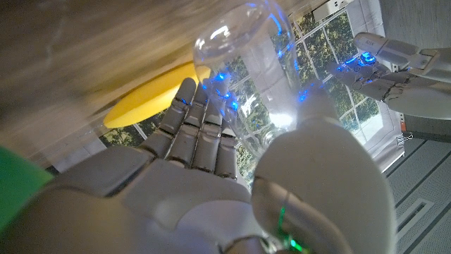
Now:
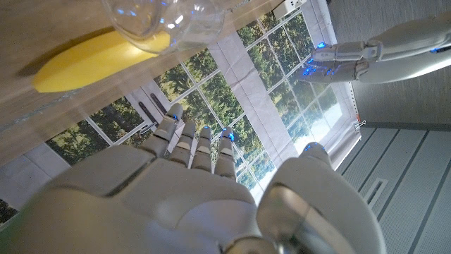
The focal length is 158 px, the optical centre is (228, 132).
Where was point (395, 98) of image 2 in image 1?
out of view
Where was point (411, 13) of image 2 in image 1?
out of view
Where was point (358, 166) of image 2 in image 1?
[396, 180]
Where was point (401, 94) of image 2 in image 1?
out of view
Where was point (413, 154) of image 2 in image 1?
out of view
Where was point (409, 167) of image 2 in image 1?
out of view
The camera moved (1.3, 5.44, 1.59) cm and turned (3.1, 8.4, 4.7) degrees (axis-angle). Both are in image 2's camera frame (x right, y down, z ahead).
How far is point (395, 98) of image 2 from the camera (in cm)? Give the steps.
Match in image 1: out of view, so can't triangulate
Estimated depth ≈ 156.1 cm
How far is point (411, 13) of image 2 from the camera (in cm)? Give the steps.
Match in image 1: out of view, so can't triangulate
Estimated depth ≈ 120.5 cm
